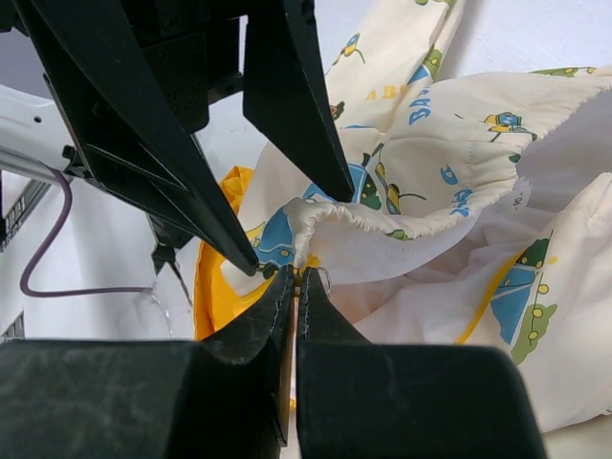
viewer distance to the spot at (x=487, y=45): 330 mm
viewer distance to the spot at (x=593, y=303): 200 mm
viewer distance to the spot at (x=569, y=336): 202 mm
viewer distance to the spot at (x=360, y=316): 285 mm
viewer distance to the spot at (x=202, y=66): 157 mm
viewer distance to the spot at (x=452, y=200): 189 mm
